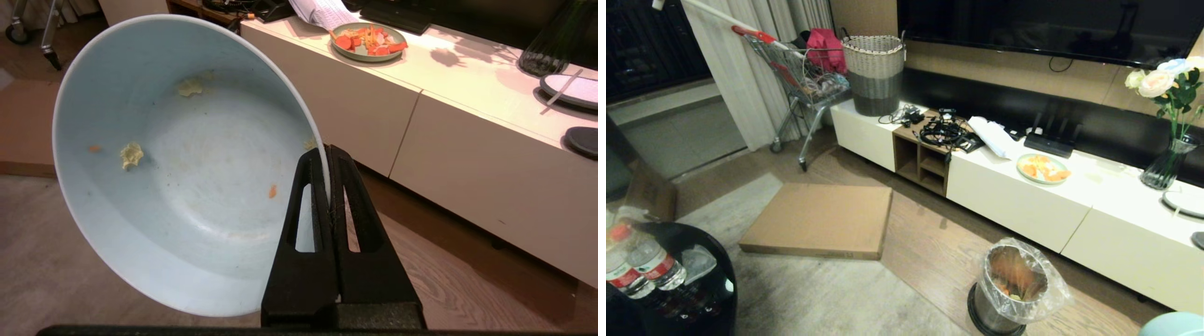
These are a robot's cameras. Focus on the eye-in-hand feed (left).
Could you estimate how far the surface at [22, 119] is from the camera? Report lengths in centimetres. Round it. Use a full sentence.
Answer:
The surface at [22, 119] is at a depth of 110 cm.
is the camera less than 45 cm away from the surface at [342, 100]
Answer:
No.
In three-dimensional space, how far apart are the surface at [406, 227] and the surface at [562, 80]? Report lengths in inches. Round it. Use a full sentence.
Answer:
The real-world distance between the surface at [406, 227] and the surface at [562, 80] is approximately 20 in.
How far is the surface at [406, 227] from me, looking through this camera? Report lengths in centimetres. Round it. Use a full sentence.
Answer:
The surface at [406, 227] appears at a camera distance of 92 cm.
